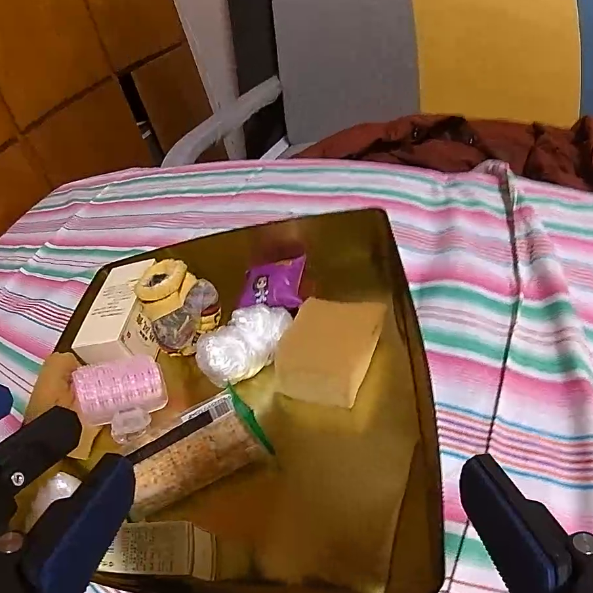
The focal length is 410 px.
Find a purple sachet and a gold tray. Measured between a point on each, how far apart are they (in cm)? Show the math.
Purple sachet: at (273, 283), depth ≈ 31.0 cm
Gold tray: at (372, 446), depth ≈ 23.5 cm
Difference across the image ≈ 12.4 cm
Depth difference = 31.0 − 23.5 = 7.5 cm
Straight-line distance = √(difference across the image² + depth difference²) = √(12.4² + 7.5²) = 14.5 cm
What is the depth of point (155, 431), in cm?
24.5
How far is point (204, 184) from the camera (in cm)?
53.2
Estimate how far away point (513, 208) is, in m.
0.337
